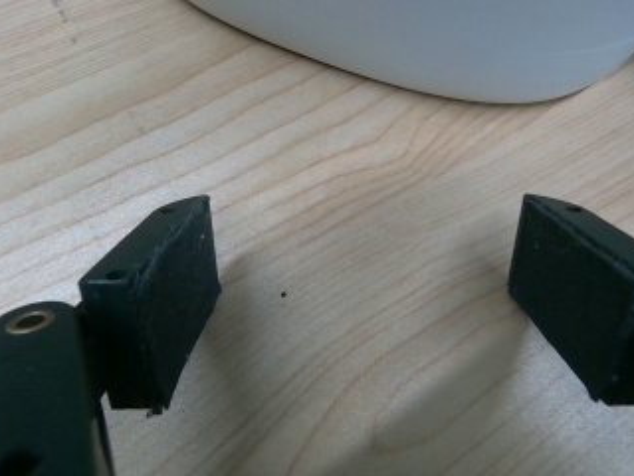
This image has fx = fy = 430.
How far back from the lens is the spot at pixel column 300, row 183? I need it in metres.
about 0.117 metres

Tell me if the spot at pixel column 583, row 143 is farther away than the spot at pixel column 38, row 18. Write 1 for yes and 0 for no.
0

Has the spot at pixel column 209, row 92 got more than 0.06 metres of space between it and the camera? Write 1 for yes and 0 for no.
1

0.08 metres: is the spot at pixel column 407, row 92 farther than that from the camera? Write 1 for yes and 0 for no.
1

Please report the distance between the lens and the spot at pixel column 399, row 86. I need it in metres.
about 0.130 metres

What is the depth value of the spot at pixel column 236, row 237? I need it in metres.
about 0.110 metres

How long would a straight line from the spot at pixel column 583, row 143 to the spot at pixel column 407, row 92 be? I need it in metres.
about 0.053 metres

